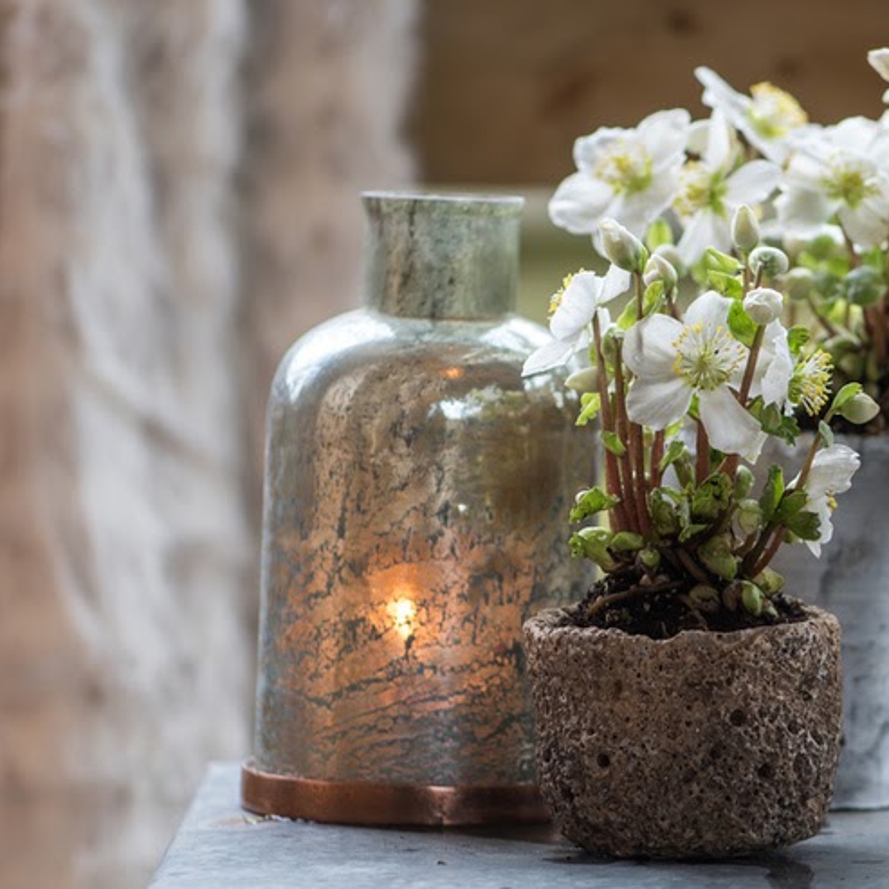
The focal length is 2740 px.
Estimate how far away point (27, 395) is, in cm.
127.7
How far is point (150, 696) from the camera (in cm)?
130.3
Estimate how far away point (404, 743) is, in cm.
101.5
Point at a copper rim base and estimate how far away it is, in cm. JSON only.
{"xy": [388, 803], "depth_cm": 101.2}
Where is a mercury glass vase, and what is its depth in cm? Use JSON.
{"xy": [410, 534], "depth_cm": 101.2}
